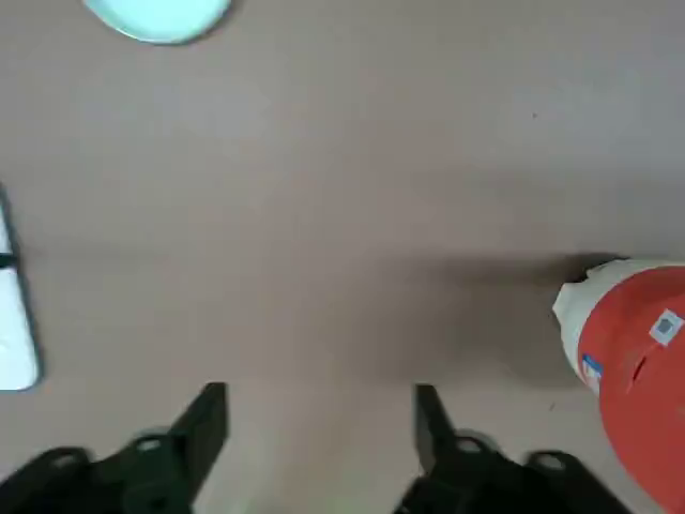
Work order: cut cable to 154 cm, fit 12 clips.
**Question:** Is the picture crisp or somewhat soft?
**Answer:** The picture is somewhat soft, with little fine detail.

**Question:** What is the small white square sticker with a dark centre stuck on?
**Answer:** The red-orange object

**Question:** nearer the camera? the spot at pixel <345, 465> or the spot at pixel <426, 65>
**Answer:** The spot at pixel <426, 65>.

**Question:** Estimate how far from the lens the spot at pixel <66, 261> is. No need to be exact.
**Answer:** 55 cm.

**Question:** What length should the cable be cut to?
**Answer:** 154 cm

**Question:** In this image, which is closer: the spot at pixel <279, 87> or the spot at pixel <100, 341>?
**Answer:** The spot at pixel <279, 87>.

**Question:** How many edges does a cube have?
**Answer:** A cube has twelve edges.

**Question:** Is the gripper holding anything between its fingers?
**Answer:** No, its two black fingers are apart with nothing between them.

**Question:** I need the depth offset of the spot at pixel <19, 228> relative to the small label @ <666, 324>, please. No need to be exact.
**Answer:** 18 cm.

